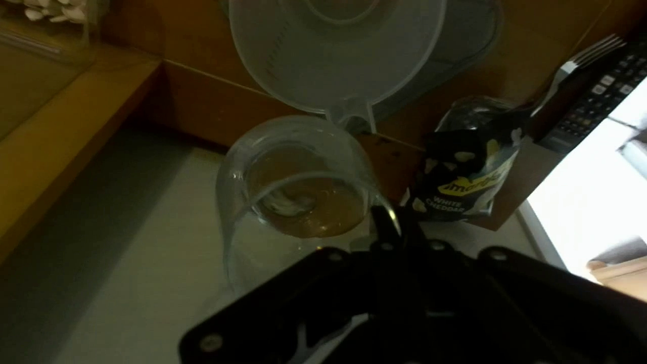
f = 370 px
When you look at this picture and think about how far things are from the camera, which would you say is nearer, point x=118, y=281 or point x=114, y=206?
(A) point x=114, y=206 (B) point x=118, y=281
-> (B)
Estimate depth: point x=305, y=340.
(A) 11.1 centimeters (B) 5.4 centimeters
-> (A)
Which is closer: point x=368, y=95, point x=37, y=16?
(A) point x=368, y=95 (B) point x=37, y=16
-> (A)
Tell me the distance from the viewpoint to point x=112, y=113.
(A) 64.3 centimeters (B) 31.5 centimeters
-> (B)
